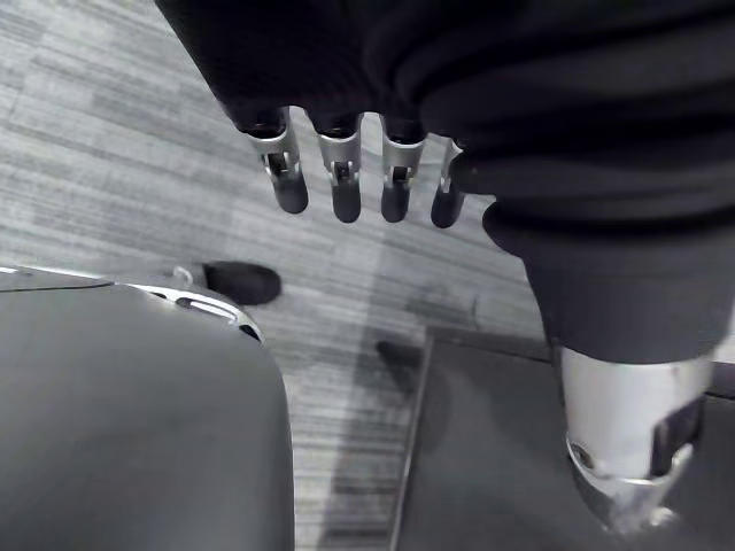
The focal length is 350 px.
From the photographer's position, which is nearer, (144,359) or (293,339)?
(144,359)

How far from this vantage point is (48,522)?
3.45 inches

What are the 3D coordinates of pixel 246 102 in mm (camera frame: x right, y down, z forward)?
(-31, -44, 83)

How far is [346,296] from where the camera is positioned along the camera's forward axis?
2.055ft

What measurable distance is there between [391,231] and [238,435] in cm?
55.3

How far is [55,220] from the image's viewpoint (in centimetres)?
48.4

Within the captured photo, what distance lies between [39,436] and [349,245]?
545 millimetres

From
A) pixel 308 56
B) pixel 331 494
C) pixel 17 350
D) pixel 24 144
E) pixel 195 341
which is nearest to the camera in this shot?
pixel 308 56

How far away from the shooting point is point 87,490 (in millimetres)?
98

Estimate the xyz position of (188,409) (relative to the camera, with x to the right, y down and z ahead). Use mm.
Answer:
(-74, 49, 138)

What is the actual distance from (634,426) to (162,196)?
0.623 meters

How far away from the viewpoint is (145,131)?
530 millimetres

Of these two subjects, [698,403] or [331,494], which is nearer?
[698,403]

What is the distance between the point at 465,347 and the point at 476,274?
0.397 meters

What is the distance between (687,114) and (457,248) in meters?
0.684

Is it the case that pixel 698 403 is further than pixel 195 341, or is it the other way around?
pixel 195 341

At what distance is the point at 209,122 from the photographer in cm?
56.3

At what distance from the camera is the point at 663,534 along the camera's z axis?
172 millimetres

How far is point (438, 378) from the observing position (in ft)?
1.275

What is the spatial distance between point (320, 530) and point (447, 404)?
1.363ft

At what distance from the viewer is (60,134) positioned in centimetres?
48.9

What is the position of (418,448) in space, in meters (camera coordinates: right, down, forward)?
(0.047, 0.185, 0.398)

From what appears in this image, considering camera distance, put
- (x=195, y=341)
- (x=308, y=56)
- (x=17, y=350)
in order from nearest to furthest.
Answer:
(x=308, y=56) → (x=17, y=350) → (x=195, y=341)
